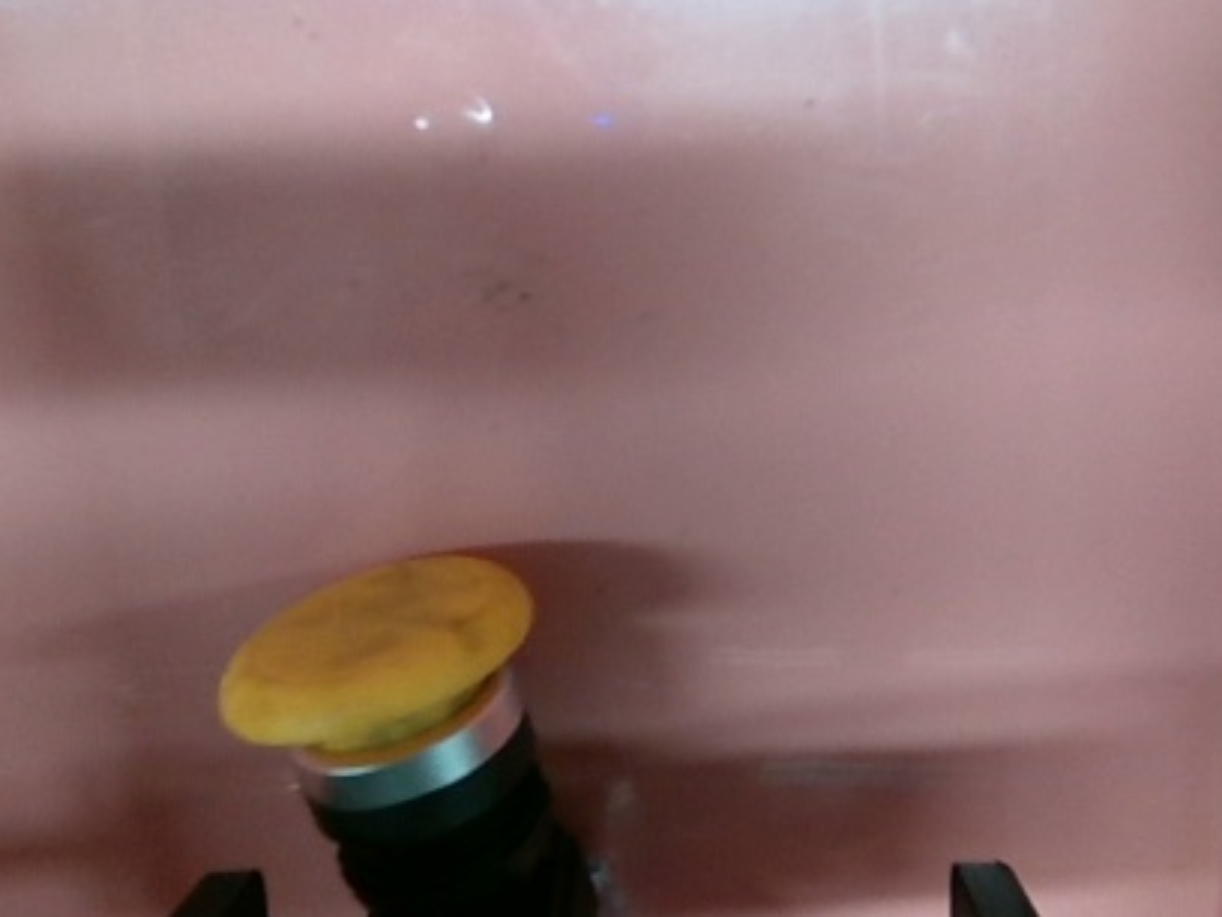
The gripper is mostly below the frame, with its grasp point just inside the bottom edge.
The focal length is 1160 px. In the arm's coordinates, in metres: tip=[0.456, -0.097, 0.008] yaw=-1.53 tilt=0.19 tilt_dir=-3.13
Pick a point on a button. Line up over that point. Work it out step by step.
Button: pixel (444, 855)
Where the gripper would land: (613, 891)
Error right in the picture ≈ -0.019 m
Error up in the picture ≈ 0.019 m
Picture right, in the arm's axes = (cos(yaw), sin(yaw)) = (cos(-1.53), sin(-1.53)) = (0.041, -0.999)
Picture up, in the arm's axes = (-sin(yaw), cos(yaw)) = (0.999, 0.041)
Move = error right × picture right + error up × picture up = -0.019 × (0.041, -0.999) + 0.019 × (0.999, 0.041) = (0.018, 0.020) m
Target = tip + move = (0.456, -0.097) + (0.018, 0.020) = (0.474, -0.077) m
Length of the move = √(0.018² + 0.020²) = 0.027 m
Lined up to begin with (within 0.02 m)? 0.027 ≥ 0.02, so no
